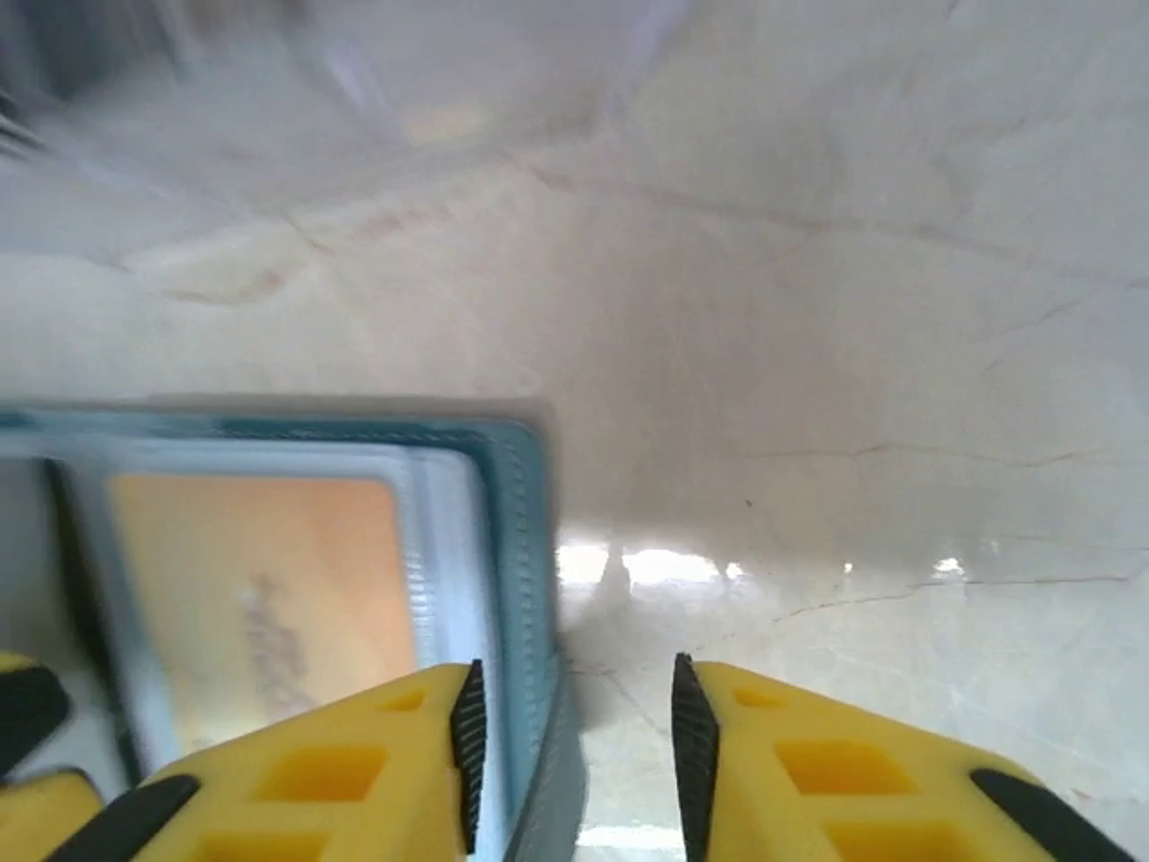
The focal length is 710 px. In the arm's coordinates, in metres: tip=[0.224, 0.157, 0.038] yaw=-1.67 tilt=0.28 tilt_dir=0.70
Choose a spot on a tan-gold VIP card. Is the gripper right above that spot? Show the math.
Tan-gold VIP card: at (270, 579)
Going straight down, the gripper lands at: (611, 593)
Gap right in the image ≈ -0.059 m
Gap up in the image ≈ 0.001 m
Image right, in the arm's axes = (cos(yaw), sin(yaw)) = (cos(-1.67), sin(-1.67)) = (-0.099, -0.995)
Image up, in the arm's axes = (-sin(yaw), cos(yaw)) = (0.995, -0.099)
Move = gap right · image right + gap up · image up = -0.059 · (-0.099, -0.995) + 0.001 · (0.995, -0.099) = (0.007, 0.059) m
Goal = tip + move = (0.224, 0.157) + (0.007, 0.059) = (0.231, 0.216) m
Distance to move = √(0.007² + 0.059²) = 0.059 m
Lined up (within 0.02 m)? 0.059 ≥ 0.02, so no
